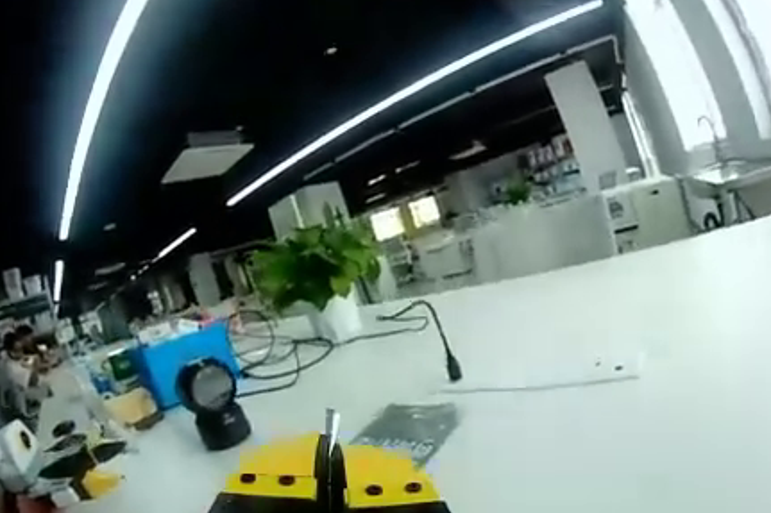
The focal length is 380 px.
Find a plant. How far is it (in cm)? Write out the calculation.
Position in the image: (315, 263)
Opposite edges: (263, 294), (371, 238)
Size in the image = √((371 − 263)² + (294 − 238)²) = 122 px
Actual size ≈ 31.5 cm
Distance from the camera = focal length × actual size / size in the image = 380 × 31.5 / 122 = 98.1 cm
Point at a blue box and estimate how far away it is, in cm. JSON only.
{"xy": [160, 360], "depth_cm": 75.2}
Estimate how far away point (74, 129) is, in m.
2.673
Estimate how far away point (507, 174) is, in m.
5.133
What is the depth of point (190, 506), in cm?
33.9
